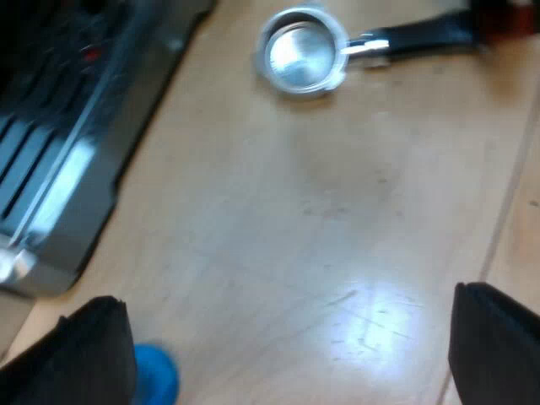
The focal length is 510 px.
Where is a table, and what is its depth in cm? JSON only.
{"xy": [337, 253], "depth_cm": 34.1}
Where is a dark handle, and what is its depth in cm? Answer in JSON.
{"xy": [422, 35], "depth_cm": 36.9}
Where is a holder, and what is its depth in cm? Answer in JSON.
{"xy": [299, 57], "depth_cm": 38.8}
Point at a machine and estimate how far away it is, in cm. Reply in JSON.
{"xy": [51, 169], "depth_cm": 31.6}
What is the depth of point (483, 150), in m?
0.355
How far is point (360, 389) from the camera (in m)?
0.315
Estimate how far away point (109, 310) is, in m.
0.106
